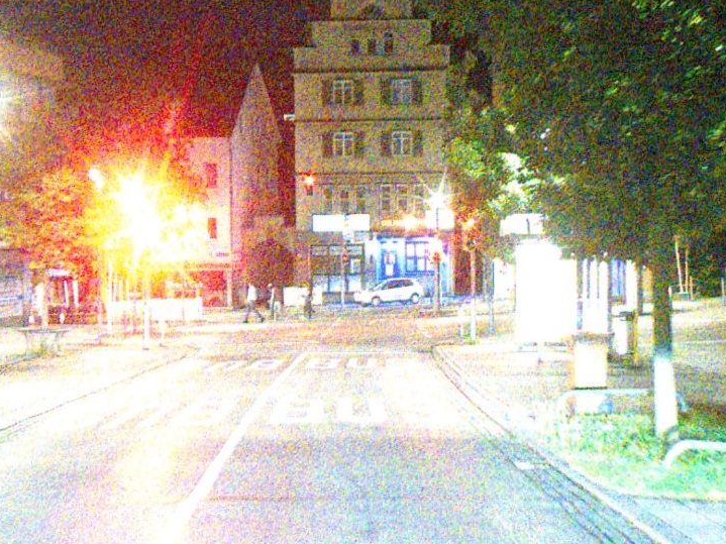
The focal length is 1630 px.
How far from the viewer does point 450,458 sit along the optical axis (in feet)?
50.0

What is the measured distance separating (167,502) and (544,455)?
4558mm

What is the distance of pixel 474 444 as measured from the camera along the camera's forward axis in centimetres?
1667

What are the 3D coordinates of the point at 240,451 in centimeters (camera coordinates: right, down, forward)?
(-120, 169, 1609)

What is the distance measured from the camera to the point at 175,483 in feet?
44.2

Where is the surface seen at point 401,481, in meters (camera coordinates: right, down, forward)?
(0.31, 1.64, 13.34)

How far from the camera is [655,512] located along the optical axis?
1121 cm

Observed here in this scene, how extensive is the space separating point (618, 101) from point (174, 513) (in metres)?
5.48

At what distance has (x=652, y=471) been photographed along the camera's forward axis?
12.7 metres

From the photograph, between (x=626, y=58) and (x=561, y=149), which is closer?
(x=626, y=58)

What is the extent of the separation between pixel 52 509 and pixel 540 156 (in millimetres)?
6380

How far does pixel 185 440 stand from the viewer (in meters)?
17.6

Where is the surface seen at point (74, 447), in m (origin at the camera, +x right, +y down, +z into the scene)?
(-3.06, 1.78, 17.27)

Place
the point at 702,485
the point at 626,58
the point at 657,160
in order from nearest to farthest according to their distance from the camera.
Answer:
the point at 702,485 → the point at 626,58 → the point at 657,160

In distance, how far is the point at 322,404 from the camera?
74.4 ft

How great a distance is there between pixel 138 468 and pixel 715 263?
57.3 meters

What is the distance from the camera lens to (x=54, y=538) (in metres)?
10.7

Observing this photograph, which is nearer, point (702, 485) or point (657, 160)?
point (702, 485)

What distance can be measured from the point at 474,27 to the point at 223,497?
591 cm

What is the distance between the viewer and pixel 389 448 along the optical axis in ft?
52.6

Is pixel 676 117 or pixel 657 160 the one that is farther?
pixel 657 160

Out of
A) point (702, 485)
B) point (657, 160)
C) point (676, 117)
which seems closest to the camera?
point (702, 485)

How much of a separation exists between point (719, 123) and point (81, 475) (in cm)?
637
